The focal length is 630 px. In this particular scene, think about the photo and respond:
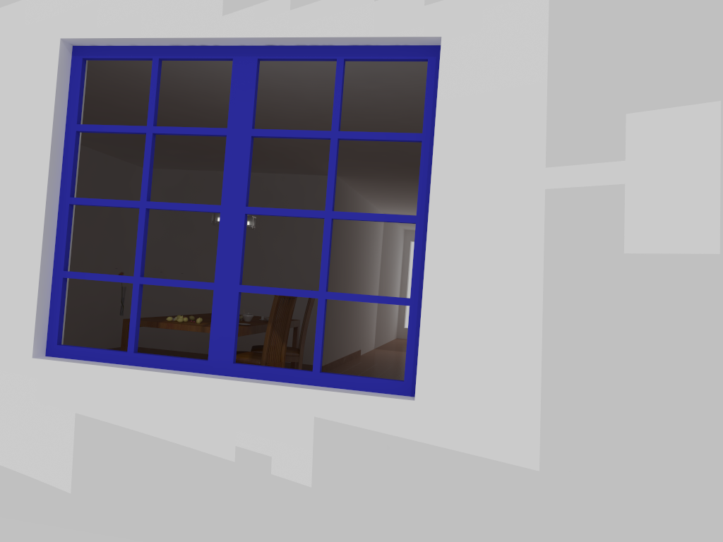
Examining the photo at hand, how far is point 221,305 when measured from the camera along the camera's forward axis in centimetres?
269

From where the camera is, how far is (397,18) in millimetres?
2501

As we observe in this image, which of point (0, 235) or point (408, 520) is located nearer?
point (408, 520)

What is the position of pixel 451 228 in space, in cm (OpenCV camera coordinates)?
(35, -17, 243)

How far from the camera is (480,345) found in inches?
94.1

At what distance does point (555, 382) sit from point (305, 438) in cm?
100

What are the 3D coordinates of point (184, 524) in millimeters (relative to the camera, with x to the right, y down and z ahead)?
(-733, 1053, 2596)

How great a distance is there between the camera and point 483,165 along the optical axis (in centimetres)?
241

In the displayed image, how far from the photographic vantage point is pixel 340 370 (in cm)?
832

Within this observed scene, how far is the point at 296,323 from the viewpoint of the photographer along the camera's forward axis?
20.9 feet

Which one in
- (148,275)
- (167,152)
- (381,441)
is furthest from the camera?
(148,275)

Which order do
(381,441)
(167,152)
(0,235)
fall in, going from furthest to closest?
(167,152), (0,235), (381,441)

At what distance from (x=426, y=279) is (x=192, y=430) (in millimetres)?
1159

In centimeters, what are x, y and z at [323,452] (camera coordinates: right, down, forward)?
(-15, 72, 249)

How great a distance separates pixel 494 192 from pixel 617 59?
2.17 ft

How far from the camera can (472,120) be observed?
2427 millimetres

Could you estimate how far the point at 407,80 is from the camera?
4090mm

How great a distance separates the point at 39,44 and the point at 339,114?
142 centimetres

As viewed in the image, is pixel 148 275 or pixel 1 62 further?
pixel 148 275

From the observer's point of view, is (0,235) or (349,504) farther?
(0,235)

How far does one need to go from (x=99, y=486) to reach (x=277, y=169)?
216 inches

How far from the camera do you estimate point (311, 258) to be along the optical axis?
26.0 feet

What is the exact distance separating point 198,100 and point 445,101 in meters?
3.04
